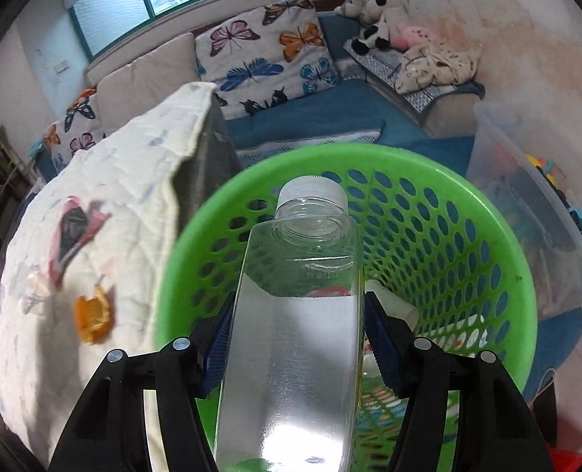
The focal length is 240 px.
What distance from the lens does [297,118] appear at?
810 mm

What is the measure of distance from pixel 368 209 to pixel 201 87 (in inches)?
15.57

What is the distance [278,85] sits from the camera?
864mm

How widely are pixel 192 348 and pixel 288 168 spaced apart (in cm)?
15.4

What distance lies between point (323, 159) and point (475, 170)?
41.2 centimetres

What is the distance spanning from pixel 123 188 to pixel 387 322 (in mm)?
321

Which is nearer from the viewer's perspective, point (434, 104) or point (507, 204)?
point (507, 204)

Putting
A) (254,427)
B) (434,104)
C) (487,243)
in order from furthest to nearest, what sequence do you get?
(434,104) > (487,243) > (254,427)

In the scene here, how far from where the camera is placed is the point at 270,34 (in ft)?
2.369

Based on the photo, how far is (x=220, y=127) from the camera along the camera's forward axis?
0.364 m

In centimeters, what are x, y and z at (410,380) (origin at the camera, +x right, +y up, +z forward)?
(3.7, -4.6, 5.9)

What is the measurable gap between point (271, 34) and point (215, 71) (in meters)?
0.283

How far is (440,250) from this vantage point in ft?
0.675

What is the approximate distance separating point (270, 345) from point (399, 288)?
0.273 meters

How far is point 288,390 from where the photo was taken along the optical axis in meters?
0.075

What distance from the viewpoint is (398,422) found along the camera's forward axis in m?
0.153

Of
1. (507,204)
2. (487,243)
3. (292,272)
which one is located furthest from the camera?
(507,204)

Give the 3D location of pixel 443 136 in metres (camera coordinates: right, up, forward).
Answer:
(0.478, 0.315, 0.601)

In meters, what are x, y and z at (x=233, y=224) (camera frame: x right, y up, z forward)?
(-0.046, 0.009, 0.191)

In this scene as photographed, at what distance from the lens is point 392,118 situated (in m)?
0.716

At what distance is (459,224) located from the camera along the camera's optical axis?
0.171 metres

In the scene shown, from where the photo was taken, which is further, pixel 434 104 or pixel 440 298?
pixel 434 104

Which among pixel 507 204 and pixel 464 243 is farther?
pixel 507 204
